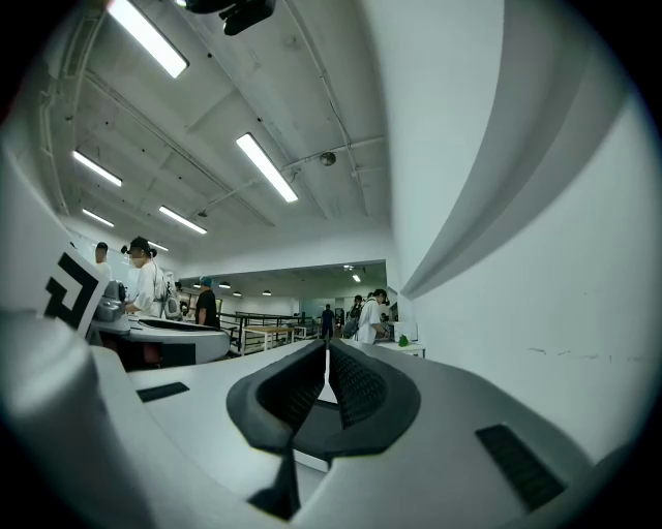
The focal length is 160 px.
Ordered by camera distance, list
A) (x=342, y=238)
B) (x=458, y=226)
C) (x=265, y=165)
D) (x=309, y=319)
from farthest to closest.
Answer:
(x=309, y=319)
(x=342, y=238)
(x=265, y=165)
(x=458, y=226)

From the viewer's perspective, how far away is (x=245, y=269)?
379.9 cm

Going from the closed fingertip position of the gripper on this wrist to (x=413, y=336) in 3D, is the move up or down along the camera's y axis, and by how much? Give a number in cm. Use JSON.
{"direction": "down", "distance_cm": 90.5}

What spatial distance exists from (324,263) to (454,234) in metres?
2.588

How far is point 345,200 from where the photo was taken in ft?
9.445

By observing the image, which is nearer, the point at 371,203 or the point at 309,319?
the point at 371,203

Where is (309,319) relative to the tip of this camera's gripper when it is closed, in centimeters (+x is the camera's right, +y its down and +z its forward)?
(-63.2, 185.6, 485.3)

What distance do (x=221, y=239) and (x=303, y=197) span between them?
11.302 feet

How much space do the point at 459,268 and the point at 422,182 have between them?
0.520m

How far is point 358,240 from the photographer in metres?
3.012

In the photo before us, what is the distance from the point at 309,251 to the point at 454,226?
290.7 centimetres

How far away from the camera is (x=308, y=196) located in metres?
2.781

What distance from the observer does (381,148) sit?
1.684 meters

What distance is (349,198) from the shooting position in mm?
2807

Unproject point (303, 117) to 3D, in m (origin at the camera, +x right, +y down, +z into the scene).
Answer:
(-0.314, -1.779, 1.501)

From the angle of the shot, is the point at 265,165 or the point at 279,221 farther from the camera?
the point at 279,221

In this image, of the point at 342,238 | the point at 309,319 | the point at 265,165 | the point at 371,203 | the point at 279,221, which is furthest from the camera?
the point at 309,319

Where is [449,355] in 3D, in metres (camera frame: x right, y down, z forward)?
(0.824, 0.646, 0.821)

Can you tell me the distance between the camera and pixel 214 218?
376.2 cm

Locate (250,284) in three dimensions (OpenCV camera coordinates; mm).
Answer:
(-2856, 829, 5335)

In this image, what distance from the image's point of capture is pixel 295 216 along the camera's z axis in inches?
141.30

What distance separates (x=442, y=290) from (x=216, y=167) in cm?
362.1

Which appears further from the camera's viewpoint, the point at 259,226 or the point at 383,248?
the point at 259,226

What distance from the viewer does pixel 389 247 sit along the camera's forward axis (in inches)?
108.65

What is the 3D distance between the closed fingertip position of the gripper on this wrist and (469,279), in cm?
88.4

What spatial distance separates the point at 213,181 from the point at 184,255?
506.2 centimetres

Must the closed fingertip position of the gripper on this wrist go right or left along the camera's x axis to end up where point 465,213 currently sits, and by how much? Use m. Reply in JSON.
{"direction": "right", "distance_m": 0.530}
